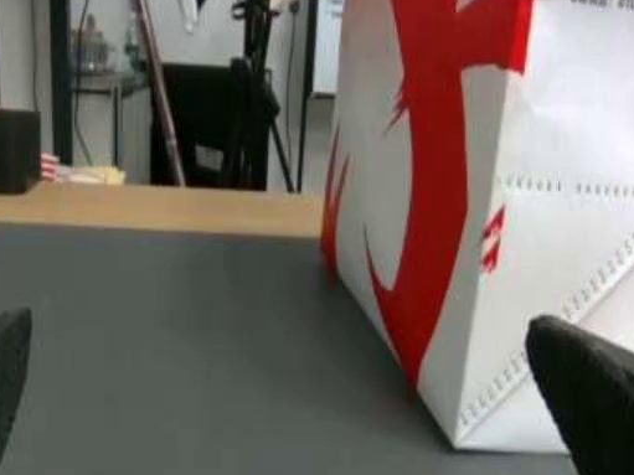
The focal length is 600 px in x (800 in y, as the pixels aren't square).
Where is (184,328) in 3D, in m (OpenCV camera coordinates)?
(-0.090, 0.046, 0.398)

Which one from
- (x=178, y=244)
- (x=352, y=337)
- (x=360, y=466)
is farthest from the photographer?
(x=178, y=244)

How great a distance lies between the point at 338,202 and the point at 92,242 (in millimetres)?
242

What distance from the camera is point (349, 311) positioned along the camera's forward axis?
450 mm

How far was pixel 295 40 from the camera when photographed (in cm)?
266.1

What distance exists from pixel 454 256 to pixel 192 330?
7.09 inches

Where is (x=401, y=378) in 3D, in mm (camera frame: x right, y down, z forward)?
(48, 62, 358)

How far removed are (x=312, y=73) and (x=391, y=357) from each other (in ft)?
7.48

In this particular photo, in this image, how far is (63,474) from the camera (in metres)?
0.24

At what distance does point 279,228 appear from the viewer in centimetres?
66.3

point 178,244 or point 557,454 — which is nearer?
point 557,454

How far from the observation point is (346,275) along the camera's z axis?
462 millimetres

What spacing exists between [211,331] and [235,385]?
0.07 m

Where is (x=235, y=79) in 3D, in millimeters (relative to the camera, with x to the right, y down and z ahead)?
(-351, -493, 2568)

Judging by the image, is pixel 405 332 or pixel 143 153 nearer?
pixel 405 332

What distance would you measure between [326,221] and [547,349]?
0.40 metres

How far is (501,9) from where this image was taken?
0.27 meters

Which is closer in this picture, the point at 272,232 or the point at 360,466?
the point at 360,466

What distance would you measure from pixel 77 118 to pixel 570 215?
5.608ft

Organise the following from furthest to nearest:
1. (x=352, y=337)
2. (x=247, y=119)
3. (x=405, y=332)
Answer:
(x=247, y=119) → (x=352, y=337) → (x=405, y=332)

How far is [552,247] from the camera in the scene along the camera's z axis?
0.28m

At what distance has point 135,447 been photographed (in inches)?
10.54

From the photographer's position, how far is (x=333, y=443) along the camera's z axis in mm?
291
